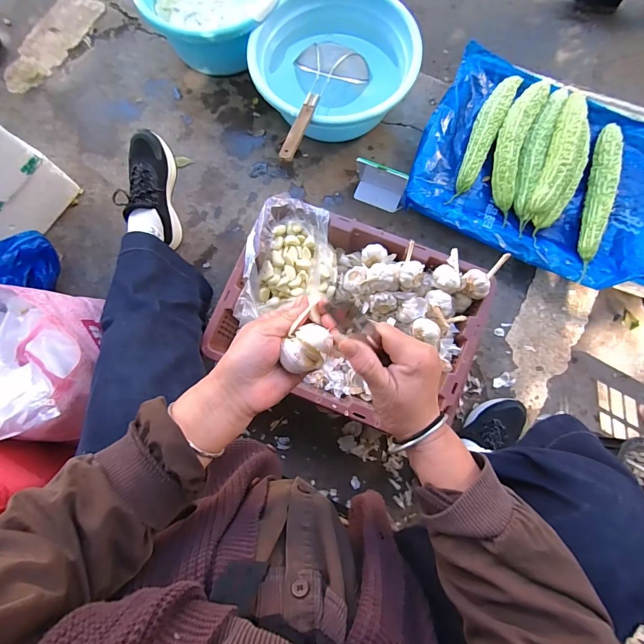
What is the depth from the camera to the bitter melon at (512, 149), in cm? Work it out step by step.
Opposite edges: (544, 80), (500, 210)
Real size across the line of sight: about 31.4 cm
Size in the image = sqrt((544 - 500)^2 + (210 - 80)^2) = 137 px
Focal length: about 360 px
Distance from the camera = focal length * real size / size in the image = 360 * 31.4 / 137 = 82.5 cm
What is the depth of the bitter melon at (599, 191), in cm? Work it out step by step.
Opposite edges: (614, 123), (582, 280)
Real size across the line of sight: about 35.9 cm
Size in the image = sqrt((614 - 582)^2 + (280 - 123)^2) = 160 px
Distance from the camera = focal length * real size / size in the image = 360 * 35.9 / 160 = 80.8 cm
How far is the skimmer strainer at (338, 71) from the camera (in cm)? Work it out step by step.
Opposite edges: (367, 64), (278, 154)
Real size across the line of sight: about 27.3 cm
Size in the image = sqrt((367 - 278)^2 + (154 - 64)^2) = 127 px
Distance from the camera = focal length * real size / size in the image = 360 * 27.3 / 127 = 77.4 cm
